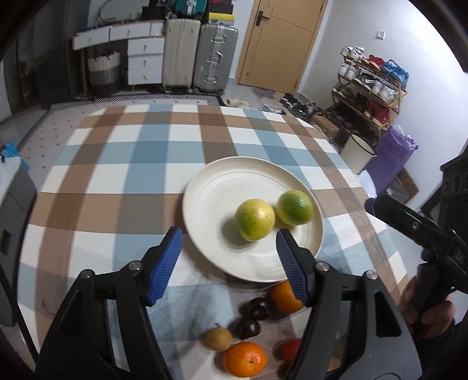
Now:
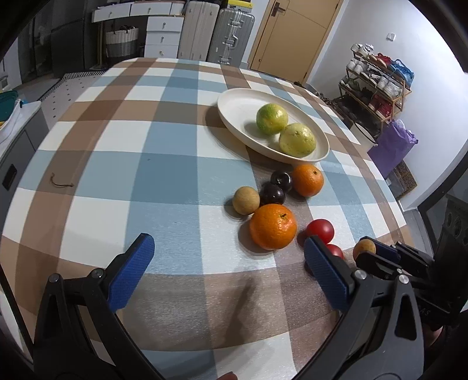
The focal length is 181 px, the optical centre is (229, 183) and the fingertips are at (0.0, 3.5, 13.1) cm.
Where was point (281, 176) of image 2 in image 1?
[257, 308]
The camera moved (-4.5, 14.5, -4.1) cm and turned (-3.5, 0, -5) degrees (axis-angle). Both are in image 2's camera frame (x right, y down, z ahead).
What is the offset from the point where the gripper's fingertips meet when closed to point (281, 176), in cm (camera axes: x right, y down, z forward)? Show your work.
Same point in image 1: (257, 308)
Lens distortion: too large to triangulate
Depth by eye: about 22.3 cm
Right of the camera: about 6.7 cm
Down from the camera: about -0.8 cm
Offset = (right, down, depth) - fingertips = (6.7, -0.8, 22.3) - (0.0, 3.5, 13.1) = (6.7, -4.3, 9.2) cm
If I closed now, would that point be between the fingertips? no
